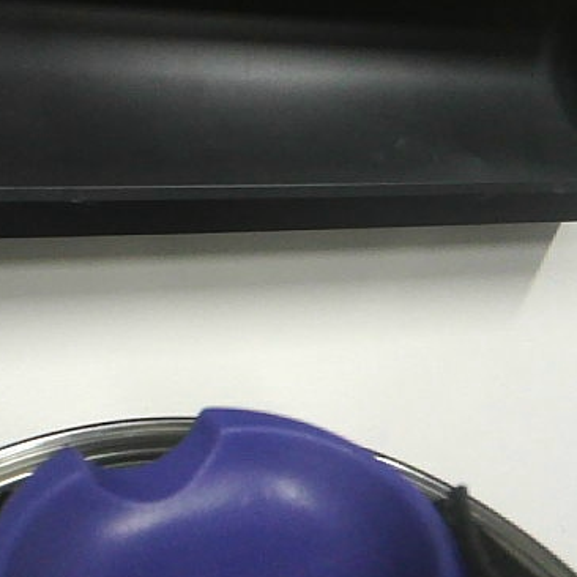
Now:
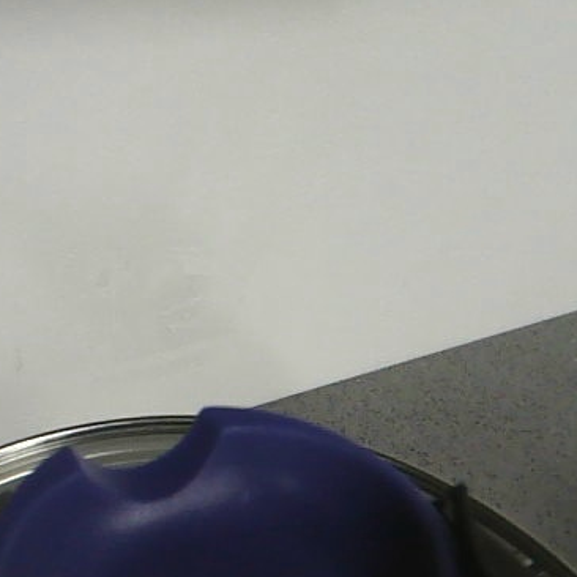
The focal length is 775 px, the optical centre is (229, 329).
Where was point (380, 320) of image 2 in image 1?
hidden
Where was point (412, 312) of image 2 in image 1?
[564, 562]
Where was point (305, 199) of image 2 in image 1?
[476, 463]
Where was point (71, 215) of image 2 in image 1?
hidden
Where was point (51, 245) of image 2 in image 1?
hidden
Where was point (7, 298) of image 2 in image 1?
hidden
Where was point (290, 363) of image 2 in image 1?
out of view
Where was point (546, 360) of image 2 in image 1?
out of view
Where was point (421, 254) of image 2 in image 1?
[573, 512]
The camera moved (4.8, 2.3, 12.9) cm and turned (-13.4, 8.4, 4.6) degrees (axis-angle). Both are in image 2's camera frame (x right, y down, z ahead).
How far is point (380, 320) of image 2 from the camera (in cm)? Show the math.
In image 1: hidden, so can't triangulate
Depth ~ 48.8 cm
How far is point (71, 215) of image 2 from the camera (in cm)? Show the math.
In image 1: hidden, so can't triangulate
Depth ~ 35.8 cm
